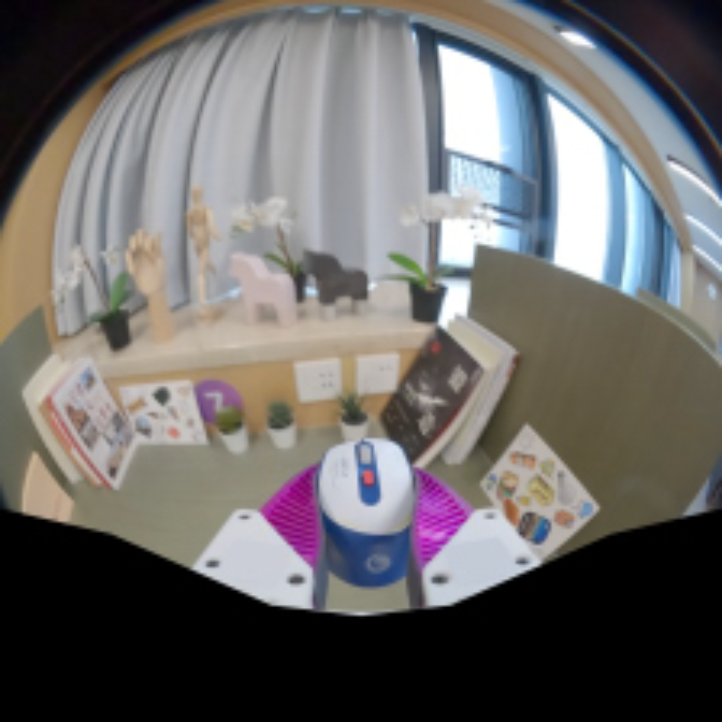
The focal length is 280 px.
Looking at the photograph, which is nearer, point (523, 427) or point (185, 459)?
point (523, 427)

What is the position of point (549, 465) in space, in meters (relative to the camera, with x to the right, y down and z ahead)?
(0.288, 0.162, 0.337)

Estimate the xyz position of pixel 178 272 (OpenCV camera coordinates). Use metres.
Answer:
(-0.551, -0.265, 0.690)

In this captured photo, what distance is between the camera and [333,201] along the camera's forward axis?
2.488 feet

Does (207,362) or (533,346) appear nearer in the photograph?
(533,346)

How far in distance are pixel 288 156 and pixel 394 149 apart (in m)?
0.333

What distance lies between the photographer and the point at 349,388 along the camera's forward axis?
0.577 m

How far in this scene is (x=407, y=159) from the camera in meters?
0.720

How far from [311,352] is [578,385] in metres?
0.456

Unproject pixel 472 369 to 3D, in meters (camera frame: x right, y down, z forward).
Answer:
(0.177, 0.014, 0.429)

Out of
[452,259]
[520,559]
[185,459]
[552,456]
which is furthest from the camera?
[452,259]

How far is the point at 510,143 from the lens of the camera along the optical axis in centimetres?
90.1

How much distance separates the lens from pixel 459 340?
494 millimetres

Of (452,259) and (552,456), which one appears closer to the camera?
(552,456)

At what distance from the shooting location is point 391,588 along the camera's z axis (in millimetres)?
294

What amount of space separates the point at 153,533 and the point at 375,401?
54.5 centimetres

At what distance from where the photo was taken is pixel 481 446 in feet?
1.762

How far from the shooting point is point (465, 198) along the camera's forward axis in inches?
16.24

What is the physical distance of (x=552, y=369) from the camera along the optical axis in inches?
13.57

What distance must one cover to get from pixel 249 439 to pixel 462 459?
444 millimetres

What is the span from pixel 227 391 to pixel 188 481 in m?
0.206

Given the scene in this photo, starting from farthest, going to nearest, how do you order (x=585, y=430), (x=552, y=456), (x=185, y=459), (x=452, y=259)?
(x=452, y=259)
(x=185, y=459)
(x=552, y=456)
(x=585, y=430)

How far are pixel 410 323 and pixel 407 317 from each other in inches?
1.60
